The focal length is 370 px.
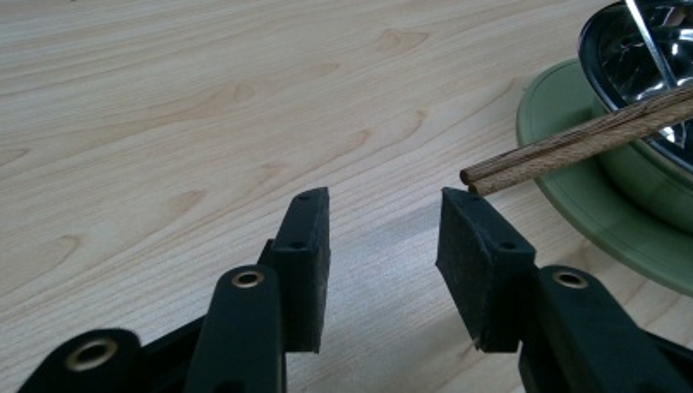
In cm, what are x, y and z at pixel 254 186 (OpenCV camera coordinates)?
(-4.1, -0.5, 16.7)

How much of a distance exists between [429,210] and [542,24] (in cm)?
18.1

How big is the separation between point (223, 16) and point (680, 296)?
283 mm

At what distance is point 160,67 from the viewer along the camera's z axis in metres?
0.21

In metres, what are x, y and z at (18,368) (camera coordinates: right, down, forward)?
(-0.108, 0.056, 0.121)

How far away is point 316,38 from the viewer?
0.23m

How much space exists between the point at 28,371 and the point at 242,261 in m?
0.07

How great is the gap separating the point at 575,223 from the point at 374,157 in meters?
0.09

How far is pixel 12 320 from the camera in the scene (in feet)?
0.43

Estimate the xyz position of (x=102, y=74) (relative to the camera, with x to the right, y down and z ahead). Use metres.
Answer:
(-0.139, -0.069, 0.210)

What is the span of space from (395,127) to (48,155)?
0.548 feet

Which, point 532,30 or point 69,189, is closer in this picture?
point 69,189

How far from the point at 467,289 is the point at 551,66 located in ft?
0.64

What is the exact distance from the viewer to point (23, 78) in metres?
0.21

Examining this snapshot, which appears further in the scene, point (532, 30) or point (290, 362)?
point (532, 30)

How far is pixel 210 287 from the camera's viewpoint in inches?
5.47

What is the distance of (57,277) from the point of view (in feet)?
0.46

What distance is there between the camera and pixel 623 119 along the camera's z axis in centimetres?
11.5

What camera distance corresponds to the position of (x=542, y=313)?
0.219 ft

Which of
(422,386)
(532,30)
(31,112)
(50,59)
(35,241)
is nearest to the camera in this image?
(422,386)

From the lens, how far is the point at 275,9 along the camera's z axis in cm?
25.4

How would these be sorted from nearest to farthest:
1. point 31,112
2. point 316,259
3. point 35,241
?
point 316,259
point 35,241
point 31,112

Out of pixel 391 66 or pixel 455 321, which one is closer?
pixel 455 321
